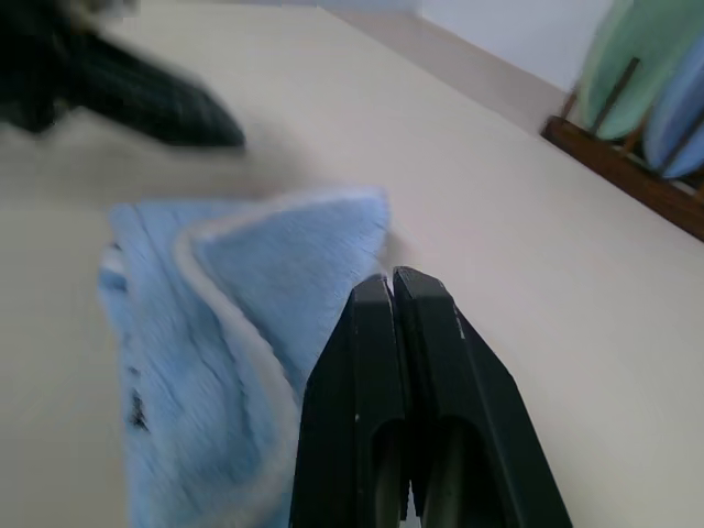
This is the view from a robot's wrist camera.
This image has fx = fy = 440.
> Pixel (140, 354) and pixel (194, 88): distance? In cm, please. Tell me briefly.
approx 10.6 cm
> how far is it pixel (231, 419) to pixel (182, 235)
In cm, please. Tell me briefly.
Roughly 7.6 cm.
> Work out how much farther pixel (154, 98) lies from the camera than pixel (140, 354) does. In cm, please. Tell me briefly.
Looks like 2.3 cm.
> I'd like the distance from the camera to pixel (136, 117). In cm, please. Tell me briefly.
Roughly 16.2 cm.
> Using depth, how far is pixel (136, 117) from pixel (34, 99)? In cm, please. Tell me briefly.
Looks like 3.6 cm.
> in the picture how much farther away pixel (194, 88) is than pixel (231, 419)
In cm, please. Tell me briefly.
Around 4.8 cm, I think.
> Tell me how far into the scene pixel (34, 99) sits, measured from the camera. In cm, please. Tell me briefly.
I'd say 15.6 cm.
